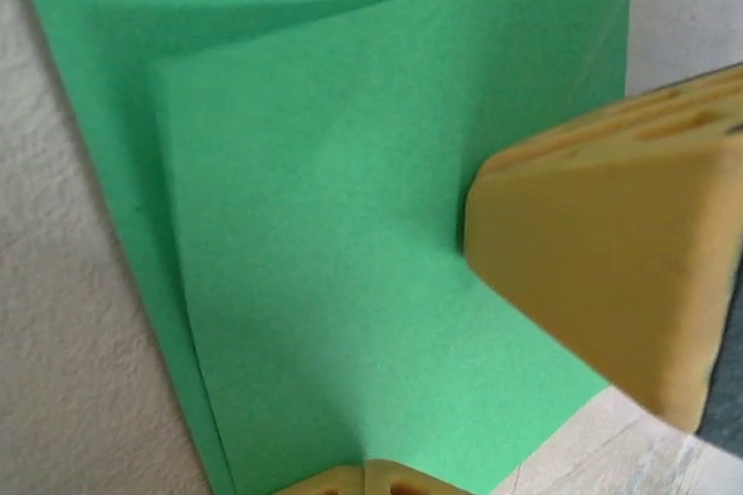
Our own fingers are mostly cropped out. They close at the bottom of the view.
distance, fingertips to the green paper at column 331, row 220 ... 46 mm
